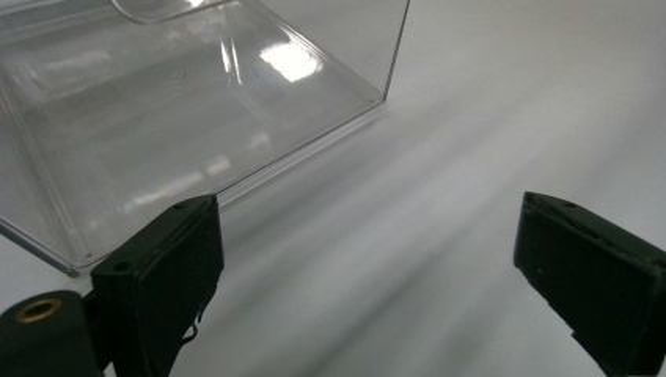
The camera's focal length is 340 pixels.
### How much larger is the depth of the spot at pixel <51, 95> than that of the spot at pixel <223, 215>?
3.7 centimeters

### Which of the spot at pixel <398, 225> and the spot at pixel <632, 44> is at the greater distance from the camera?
the spot at pixel <632, 44>

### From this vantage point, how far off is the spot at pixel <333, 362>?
11.0 centimeters

